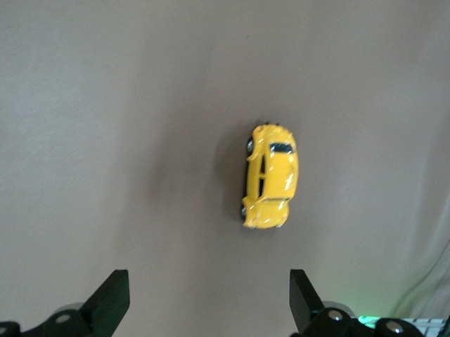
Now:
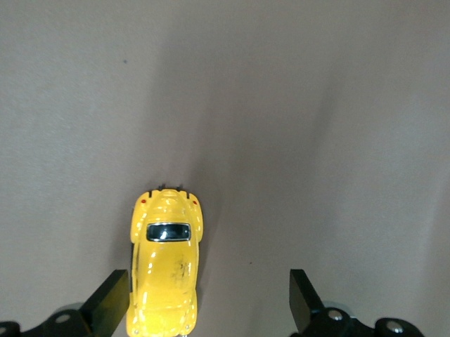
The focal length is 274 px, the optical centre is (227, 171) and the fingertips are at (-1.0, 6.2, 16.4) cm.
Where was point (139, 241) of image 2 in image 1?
[263, 153]
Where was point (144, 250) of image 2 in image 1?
[269, 159]
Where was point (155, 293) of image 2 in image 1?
[275, 186]
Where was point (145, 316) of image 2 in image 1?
[261, 205]
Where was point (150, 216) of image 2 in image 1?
[268, 138]
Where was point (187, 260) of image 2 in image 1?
[293, 166]
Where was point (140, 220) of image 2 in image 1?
[260, 142]
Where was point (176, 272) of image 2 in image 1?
[288, 172]
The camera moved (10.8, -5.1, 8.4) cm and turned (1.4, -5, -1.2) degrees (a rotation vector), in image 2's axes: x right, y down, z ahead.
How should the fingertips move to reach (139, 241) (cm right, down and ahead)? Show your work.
In image 1: (263, 153)
Lens distortion: small
Corrected for the turn = (263, 153) rotated by (-1.4, 5, 1.2) degrees = (288, 161)
Shift in x = 288 - 139 = 149 px
Pixels from centre = 288 - 227 = 61 px
Depth = (focal length * move right - pixels from centre * move ahead) / shift = (274 * 10.8 - 61 * 8.4) / 149 = (2959.2 - 512.4) / 149 = 2446.8 / 149 = 16.4 cm
Right of the camera = (x - centre x) * depth / focal length = (139 - 227) * 16.4 / 274 = -5.3 cm
Down from the camera = (y - centre y) * depth / focal length = (241 - 171) * 16.4 / 274 = 4.2 cm
Offset = (right, down, depth) - fingertips = (-5.3, 4.2, 16.4) - (-1.0, 6.2, 16.4) = (-4.3, -2.0, 0.0) cm
Would the fingertips close on that exact spot? no
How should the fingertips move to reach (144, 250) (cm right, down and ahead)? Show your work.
In image 1: (269, 159)
Lens distortion: small
Corrected for the turn = (269, 159) rotated by (-1.4, 5, 1.2) degrees = (294, 167)
Shift in x = 294 - 144 = 150 px
Pixels from centre = 294 - 227 = 67 px
Depth = (focal length * move right - pixels from centre * move ahead) / shift = (274 * 10.8 - 67 * 8.4) / 150 = (2959.2 - 562.8) / 150 = 2396.4 / 150 = 16.0 cm
Right of the camera = (x - centre x) * depth / focal length = (144 - 227) * 16.0 / 274 = -4.8 cm
Down from the camera = (y - centre y) * depth / focal length = (250 - 171) * 16.0 / 274 = 4.6 cm
Offset = (right, down, depth) - fingertips = (-4.8, 4.6, 16.0) - (-1.0, 6.2, 16.4) = (-3.8, -1.6, -0.4) cm
Would the fingertips close on that exact spot? maybe
